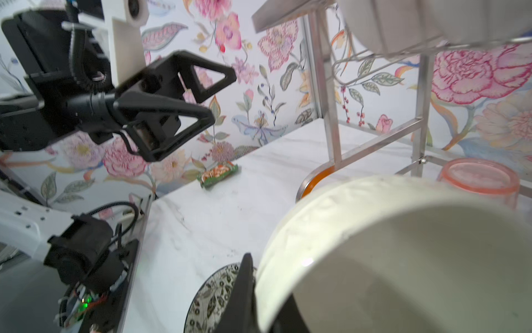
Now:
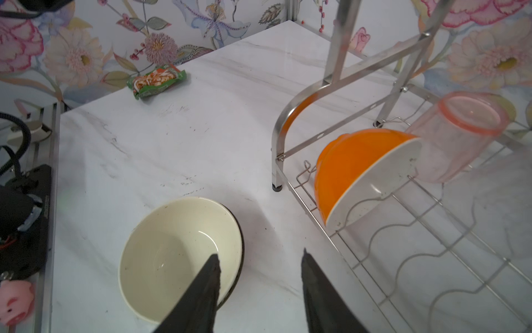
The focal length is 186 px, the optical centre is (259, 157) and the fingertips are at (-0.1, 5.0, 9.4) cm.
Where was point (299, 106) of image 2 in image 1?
[311, 181]
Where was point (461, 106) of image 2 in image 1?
[464, 171]
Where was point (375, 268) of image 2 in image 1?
out of view
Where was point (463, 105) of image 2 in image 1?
[468, 169]
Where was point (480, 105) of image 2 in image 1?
[487, 168]
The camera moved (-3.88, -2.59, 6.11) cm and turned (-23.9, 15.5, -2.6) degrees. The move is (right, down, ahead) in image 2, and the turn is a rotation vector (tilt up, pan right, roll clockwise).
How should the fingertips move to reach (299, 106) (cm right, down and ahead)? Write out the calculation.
Match in image 1: (311, 181)
Lens distortion: small
Without the rotation = (311, 181) rotated by (23.9, -15.5, 2.6) degrees = (260, 103)
Disparity in x = 260 - 299 = -39 px
Pixels from centre = 260 - 259 = 1 px
Depth = (focal length · move right - pixels from centre · move ahead) / disparity = (186 · (-3.88) - 1 · 6.11) / (-39) = (-721.68 - 6.11) / (-39) = -727.79 / (-39) = 18.7 cm
Right of the camera ≈ 4.1 cm
Down from the camera ≈ -4.8 cm
Offset = (right, down, depth) - fingertips = (4.1, -4.8, 18.7) - (-0.1, 5.0, 9.4) = (4.2, -9.8, 9.3) cm
Between the fingers? no
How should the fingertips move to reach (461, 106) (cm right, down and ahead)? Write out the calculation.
Match in image 1: (464, 171)
Lens distortion: small
Without the rotation = (464, 171) rotated by (23.9, -15.5, 2.6) degrees = (383, 103)
Disparity in x = 383 - 461 = -78 px
Pixels from centre = 383 - 259 = 124 px
Depth = (focal length · move right - pixels from centre · move ahead) / disparity = (186 · (-3.88) - 124 · 6.11) / (-78) = (-721.68 - 757.64) / (-78) = -1479.32 / (-78) = 19.0 cm
Right of the camera ≈ 20.7 cm
Down from the camera ≈ -4.8 cm
Offset = (right, down, depth) - fingertips = (20.7, -4.8, 19.0) - (-0.1, 5.0, 9.4) = (20.8, -9.8, 9.6) cm
Between the fingers? no
